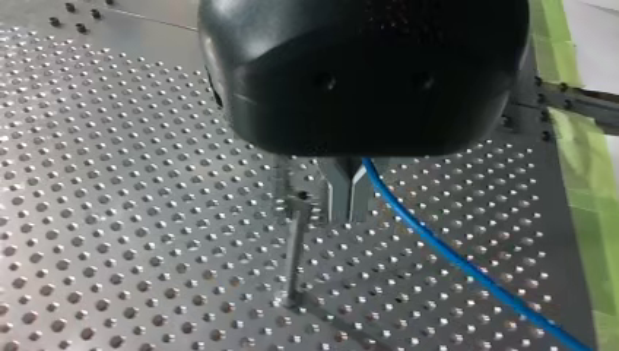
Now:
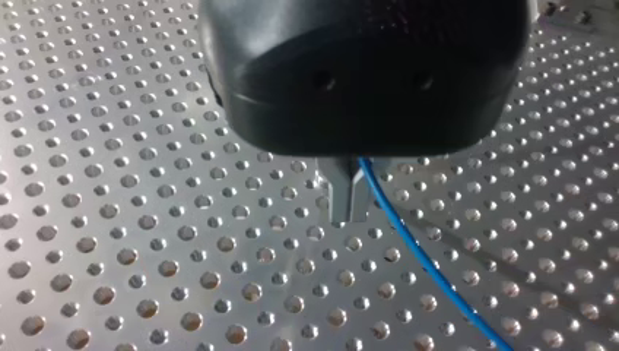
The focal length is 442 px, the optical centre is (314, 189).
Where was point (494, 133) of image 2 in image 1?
[420, 245]
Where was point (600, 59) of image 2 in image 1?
[519, 160]
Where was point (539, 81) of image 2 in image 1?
[463, 188]
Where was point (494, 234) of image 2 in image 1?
[413, 341]
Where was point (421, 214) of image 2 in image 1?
[357, 325]
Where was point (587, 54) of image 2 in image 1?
[508, 157]
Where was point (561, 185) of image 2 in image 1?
[471, 290]
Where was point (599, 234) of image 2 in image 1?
[497, 335]
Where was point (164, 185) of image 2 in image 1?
[156, 314]
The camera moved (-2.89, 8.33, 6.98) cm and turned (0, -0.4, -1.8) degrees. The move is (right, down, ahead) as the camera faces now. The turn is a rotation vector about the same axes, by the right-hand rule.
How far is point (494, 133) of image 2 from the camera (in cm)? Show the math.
Same point in image 1: (420, 245)
Lens distortion: small
Corrected for the turn = (420, 245) rotated by (0, 0.4, 1.8) degrees = (421, 248)
Shift in y = 248 - 133 = 115 px
Pixels from centre = 248 - 189 = 59 px
Depth = (focal length * move down - pixels from centre * move ahead) / shift = (442 * 8.33 - 59 * 6.98) / 115 = (3681.86 - 411.82) / 115 = 3270.04 / 115 = 28.4 cm
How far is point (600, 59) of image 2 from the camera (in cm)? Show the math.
Same point in image 1: (519, 160)
Lens distortion: small
Corrected for the turn = (519, 160) rotated by (0, 0.4, 1.8) degrees = (524, 166)
Shift in y = 166 - 59 = 107 px
Pixels from centre = 166 - 189 = -23 px
Depth = (focal length * move down - pixels from centre * move ahead) / shift = (442 * 8.33 - (-23) * 6.98) / 107 = (3681.86 - (-160.54)) / 107 = 3842.4 / 107 = 35.9 cm
